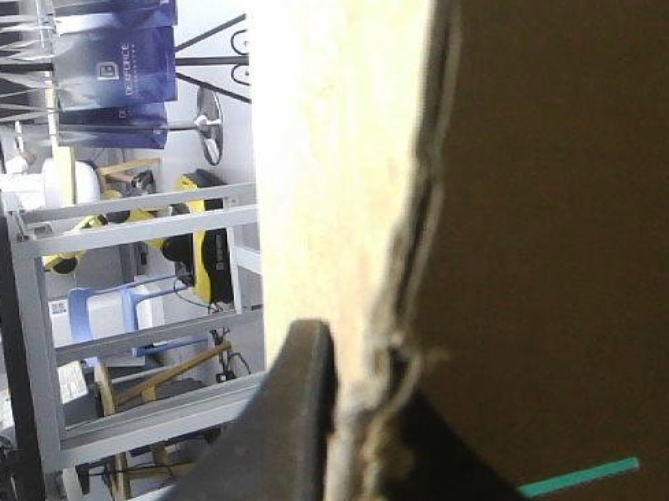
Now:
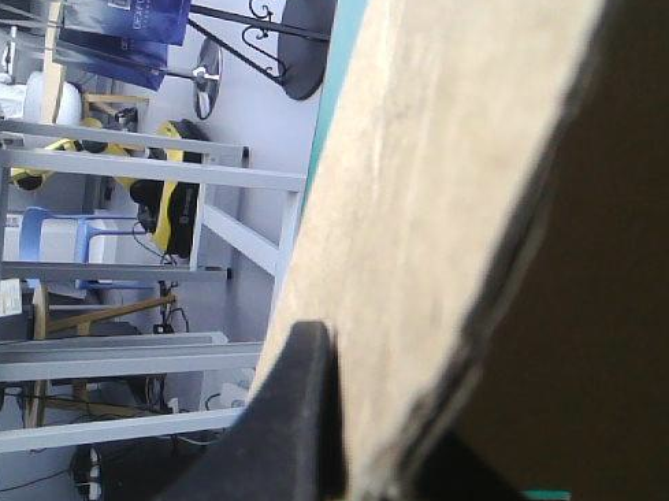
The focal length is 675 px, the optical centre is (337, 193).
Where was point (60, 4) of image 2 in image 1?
[53, 90]
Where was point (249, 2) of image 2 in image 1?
[231, 41]
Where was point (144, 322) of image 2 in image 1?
[206, 374]
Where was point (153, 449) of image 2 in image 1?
hidden
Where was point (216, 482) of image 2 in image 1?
on the gripper
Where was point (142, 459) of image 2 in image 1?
out of view
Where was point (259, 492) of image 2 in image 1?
on the gripper
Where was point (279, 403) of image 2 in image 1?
on the gripper
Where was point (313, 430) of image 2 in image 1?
on the gripper
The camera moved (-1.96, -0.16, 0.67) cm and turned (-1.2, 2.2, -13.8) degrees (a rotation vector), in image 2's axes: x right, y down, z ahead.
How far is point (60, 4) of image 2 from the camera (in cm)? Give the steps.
Same point in image 1: (53, 90)
Lens distortion: small
Without the rotation = (53, 90) rotated by (1.2, -2.2, 13.8) degrees = (56, 4)
Parallax in x = 56 - 60 = -4 px, too small to triangulate
Depth by eye: about 251.9 cm
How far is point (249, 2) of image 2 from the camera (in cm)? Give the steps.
Same point in image 1: (231, 41)
Lens distortion: small
Without the rotation = (231, 41) rotated by (1.2, -2.2, 13.8) degrees = (245, 1)
Parallax in x = 245 - 249 = -4 px, too small to triangulate
Depth by eye: about 332.6 cm
